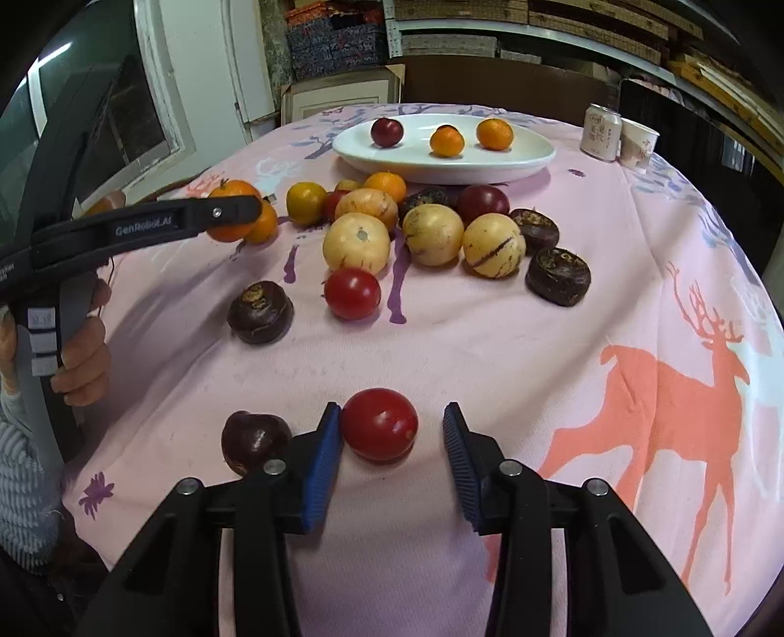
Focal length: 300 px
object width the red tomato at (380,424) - 29 mm.
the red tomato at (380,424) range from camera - 106 mm.
